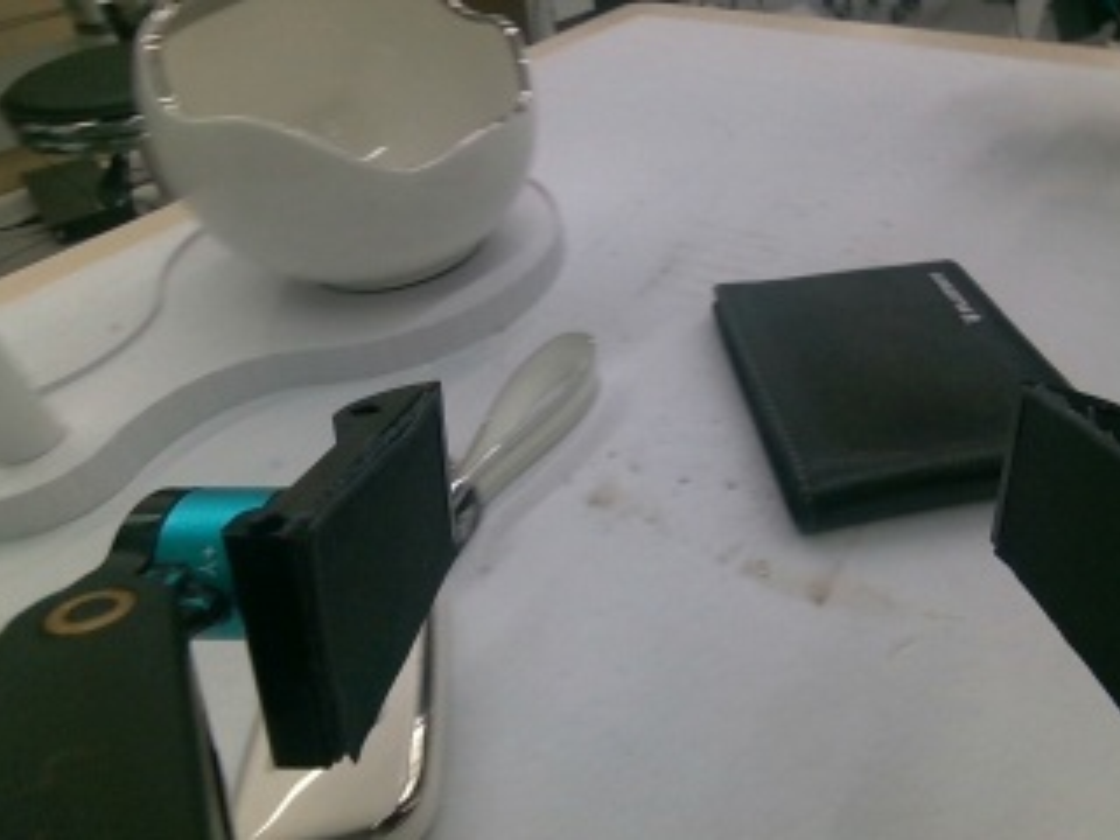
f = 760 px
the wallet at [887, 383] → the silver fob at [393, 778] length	17.2cm
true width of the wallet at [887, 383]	9.7cm
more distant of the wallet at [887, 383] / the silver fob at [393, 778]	The wallet
